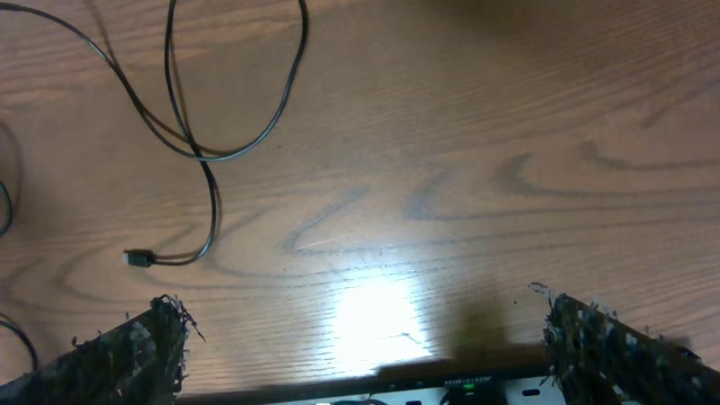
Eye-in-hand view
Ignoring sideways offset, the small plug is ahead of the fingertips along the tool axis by 0.281 m.
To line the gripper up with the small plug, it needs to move 0.254 m to the left.
